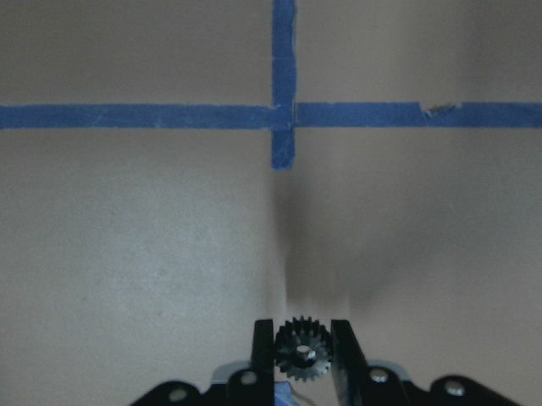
Q1. Please find the distance between the small black toothed bearing gear and the gripper's fingertips.
A1. 1.3 centimetres

